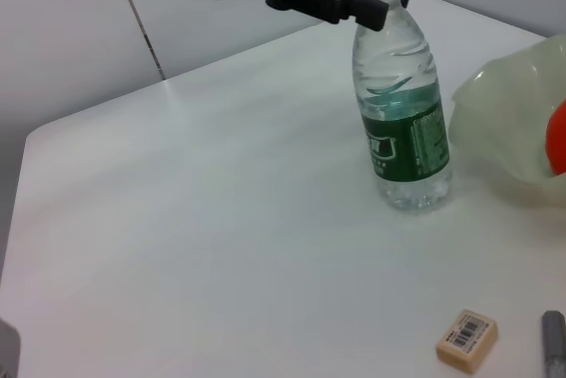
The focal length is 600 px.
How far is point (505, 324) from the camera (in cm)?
35.5
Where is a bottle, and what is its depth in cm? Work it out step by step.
Pixel: (395, 80)
Endpoints: (357, 95), (437, 82)
Apparent size = sqrt((437 - 357)^2 + (95 - 82)^2) = 81 px
True size: about 5.8 cm
Distance from the camera = focal length * true size / apparent size = 600 * 5.8 / 81 = 43.0 cm
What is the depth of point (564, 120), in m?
0.42
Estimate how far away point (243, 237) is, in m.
0.49
